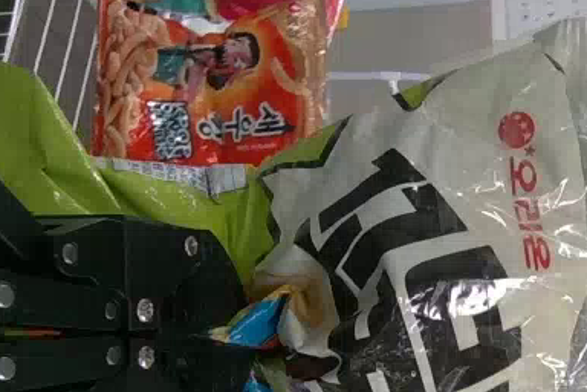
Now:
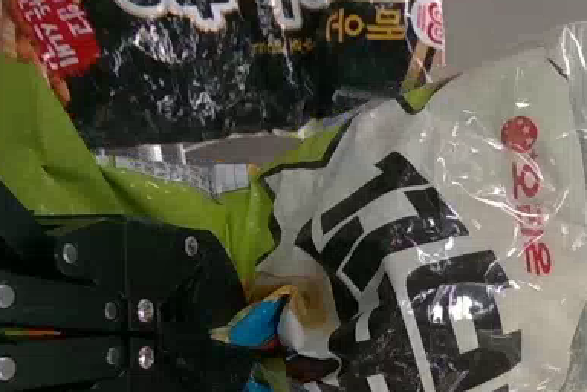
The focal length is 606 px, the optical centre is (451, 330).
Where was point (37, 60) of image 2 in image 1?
hidden
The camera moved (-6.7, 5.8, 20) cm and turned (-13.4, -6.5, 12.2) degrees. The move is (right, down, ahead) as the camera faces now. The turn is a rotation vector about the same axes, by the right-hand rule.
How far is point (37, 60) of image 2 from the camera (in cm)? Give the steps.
In image 1: hidden, so can't triangulate
Depth by eye ≈ 23.8 cm
